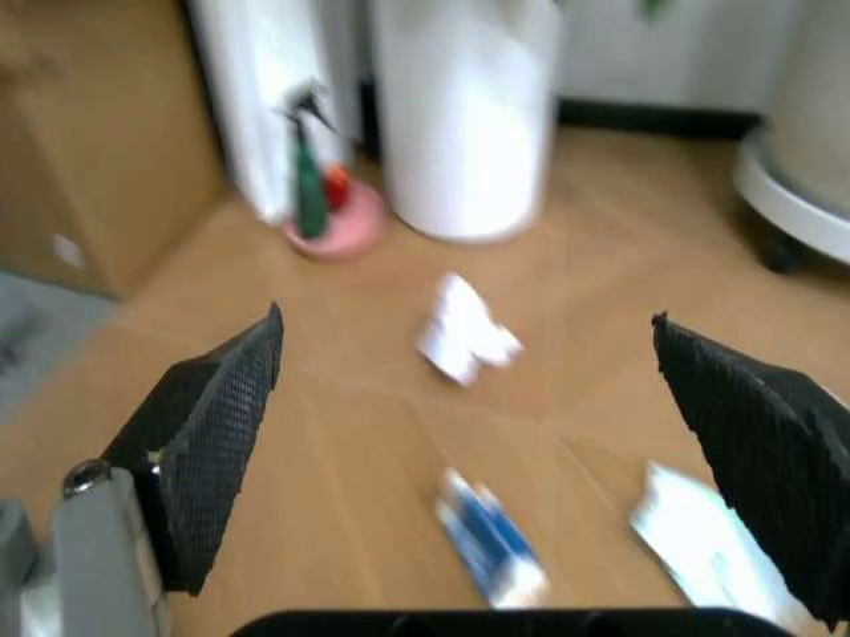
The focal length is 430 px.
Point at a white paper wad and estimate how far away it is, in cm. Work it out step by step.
Position in the image: (464, 333)
Endpoints: (430, 361), (488, 311)
Size in pixels = √((488 - 430)² + (361 - 311)²) = 77 px
Actual size ≈ 11.6 cm
Distance = focal length × actual size / size in pixels = 430 × 11.6 / 77 = 64.8 cm
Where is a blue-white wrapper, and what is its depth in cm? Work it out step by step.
Position in the image: (492, 538)
Endpoints: (461, 556), (514, 525)
Size in pixels = √((514 - 461)² + (556 - 525)²) = 61 px
Actual size ≈ 7.0 cm
Distance = focal length × actual size / size in pixels = 430 × 7.0 / 61 = 49.3 cm
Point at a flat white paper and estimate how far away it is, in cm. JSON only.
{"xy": [703, 538], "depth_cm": 50.7}
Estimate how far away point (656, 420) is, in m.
0.629
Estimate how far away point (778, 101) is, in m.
0.794
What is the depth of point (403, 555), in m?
0.528
